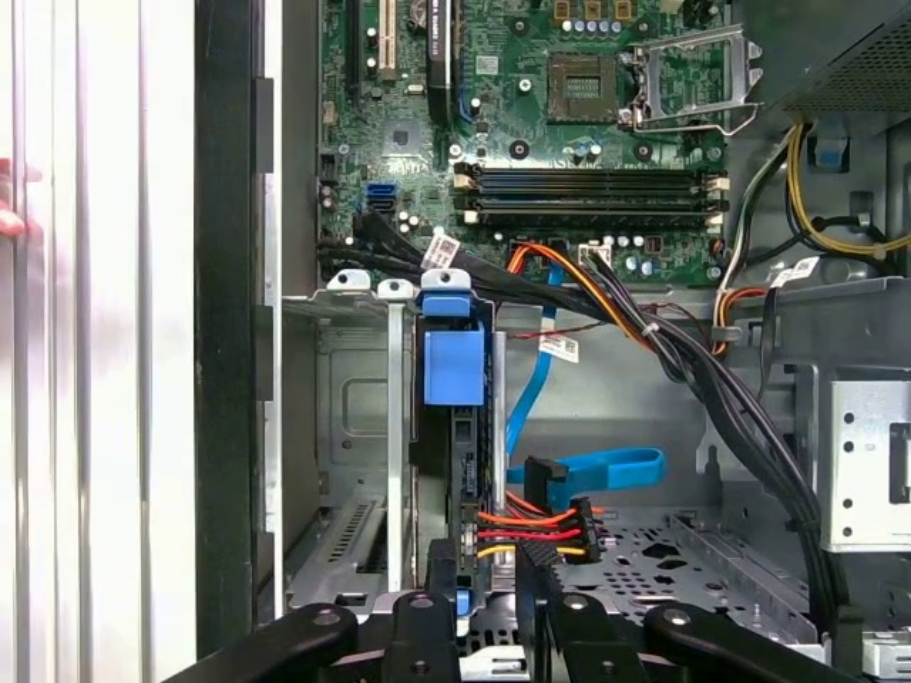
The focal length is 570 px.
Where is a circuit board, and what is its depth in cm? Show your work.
Location: (520, 56)
Edge pixels: (322, 139), (723, 144)
Size in the image = sqrt((723 - 322)**2 + (144 - 139)**2) = 401 px
Actual size ~ 24.4 cm
Depth = focal length * actual size / size in the image = 570 * 24.4 / 401 = 34.7 cm
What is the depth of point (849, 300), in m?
0.236
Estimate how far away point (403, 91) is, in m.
0.341
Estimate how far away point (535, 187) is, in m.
0.334
